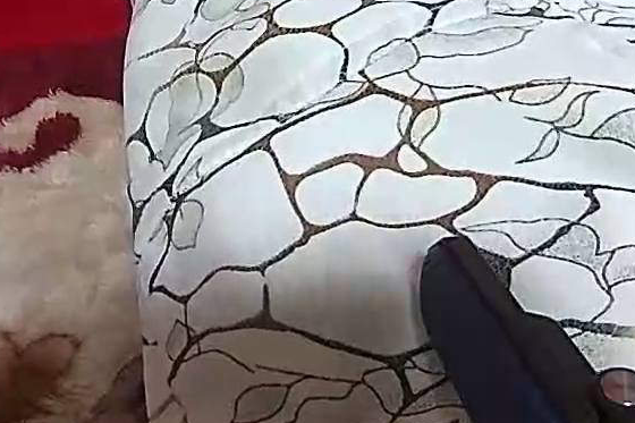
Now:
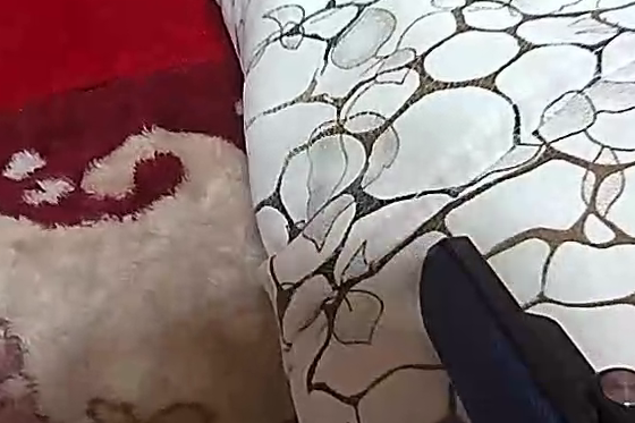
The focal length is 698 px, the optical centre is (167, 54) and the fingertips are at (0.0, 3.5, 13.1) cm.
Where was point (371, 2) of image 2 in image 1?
out of view
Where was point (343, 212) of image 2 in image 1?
[189, 138]
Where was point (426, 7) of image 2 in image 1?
out of view
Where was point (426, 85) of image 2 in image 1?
[271, 31]
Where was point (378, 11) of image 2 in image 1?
out of view
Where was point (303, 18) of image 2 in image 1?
out of view
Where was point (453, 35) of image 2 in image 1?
out of view
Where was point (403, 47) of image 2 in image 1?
[260, 1]
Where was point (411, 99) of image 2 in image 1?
[256, 42]
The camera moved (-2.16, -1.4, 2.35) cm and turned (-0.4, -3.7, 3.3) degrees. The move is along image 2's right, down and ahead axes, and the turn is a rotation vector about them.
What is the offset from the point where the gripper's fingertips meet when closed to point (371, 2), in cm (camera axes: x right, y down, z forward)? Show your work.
Same point in image 1: out of view, so can't triangulate
Depth by eye ≈ 17.8 cm
Right of the camera ≈ 5.4 cm
Down from the camera ≈ -1.4 cm
From the fingertips = (right, down, depth) − fingertips = (5.4, -1.4, 17.8) − (0.0, 3.5, 13.1) = (5.4, -4.9, 4.7) cm
Is that point where the fingertips would close? no
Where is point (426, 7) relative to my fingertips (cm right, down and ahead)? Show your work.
Same point in image 1: out of view, so can't triangulate
Depth by eye ≈ 16.7 cm
Right of the camera ≈ 6.5 cm
Down from the camera ≈ -1.2 cm
From the fingertips = (right, down, depth) − fingertips = (6.5, -1.2, 16.7) − (0.0, 3.5, 13.1) = (6.5, -4.7, 3.6) cm
Is that point where the fingertips would close? no
